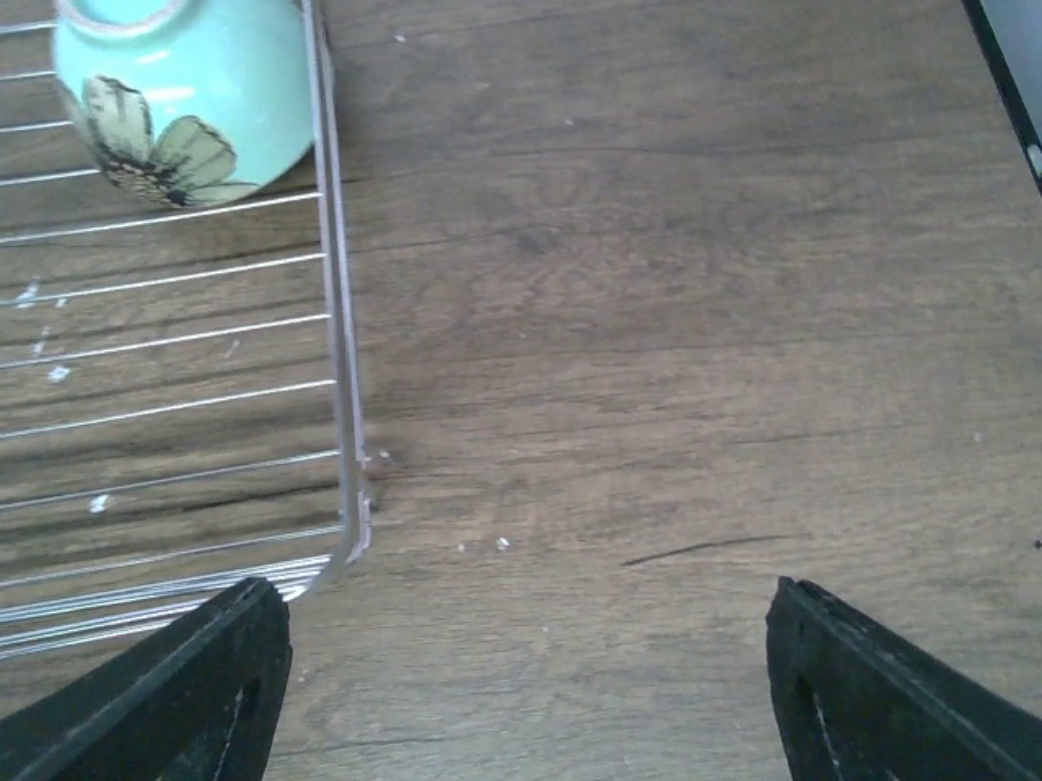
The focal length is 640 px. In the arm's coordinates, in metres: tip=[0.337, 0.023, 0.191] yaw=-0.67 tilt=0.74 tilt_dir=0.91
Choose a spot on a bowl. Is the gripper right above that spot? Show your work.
Bowl: pixel (188, 90)
Spot straight below the gripper: (532, 600)
Error right in the image ≈ -0.134 m
Error up in the image ≈ 0.190 m
Image right, in the arm's axes = (cos(yaw), sin(yaw)) = (cos(-0.67), sin(-0.67)) = (0.784, -0.621)
Image up, in the arm's axes = (-sin(yaw), cos(yaw)) = (0.621, 0.784)
Move = error right · image right + error up · image up = -0.134 · (0.784, -0.621) + 0.190 · (0.621, 0.784) = (0.013, 0.232) m
Target = tip + move = (0.337, 0.023) + (0.013, 0.232) = (0.350, 0.255) m
Length of the move = √(0.013² + 0.232²) = 0.232 m
Lined up (within 0.02 m)? 0.232 ≥ 0.02, so no
